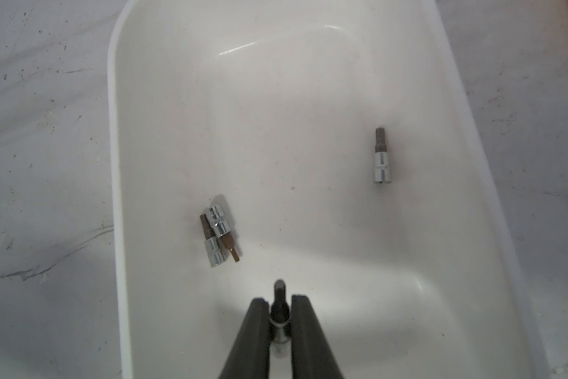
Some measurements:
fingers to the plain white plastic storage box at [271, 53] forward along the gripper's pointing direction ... 5.5 in
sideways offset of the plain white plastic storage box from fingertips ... 0.3 in left
